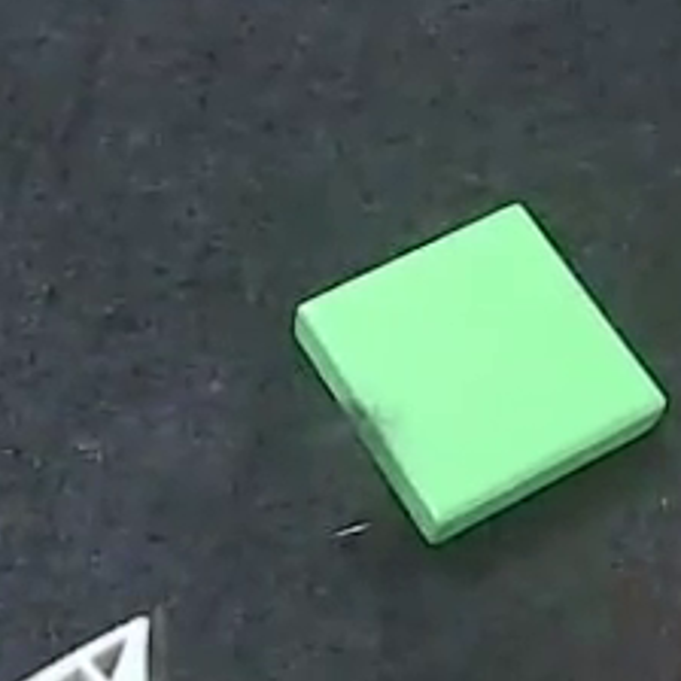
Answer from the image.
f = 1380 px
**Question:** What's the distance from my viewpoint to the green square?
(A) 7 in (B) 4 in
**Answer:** A

